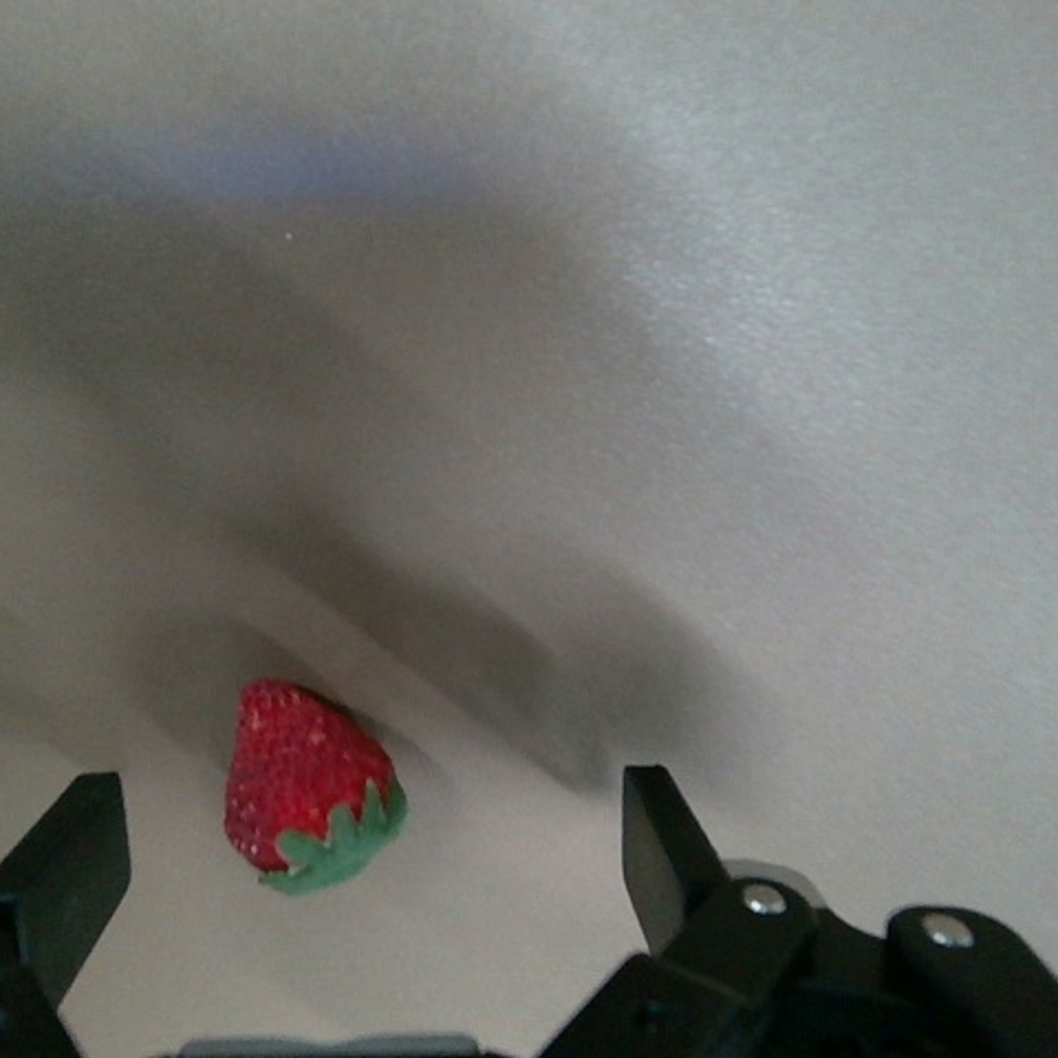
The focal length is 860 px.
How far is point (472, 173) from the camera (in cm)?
13.0
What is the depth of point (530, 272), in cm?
13.4
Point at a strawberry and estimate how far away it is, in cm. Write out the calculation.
Location: (318, 803)
Opposite edges: (238, 730), (368, 859)
Size in the image = √((368 − 238)² + (859 − 730)²) = 183 px
Real size ≈ 3.3 cm
Depth = focal length × real size ÷ size in the image = 860 × 3.3 ÷ 183 = 15.5 cm
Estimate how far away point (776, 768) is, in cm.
15.7
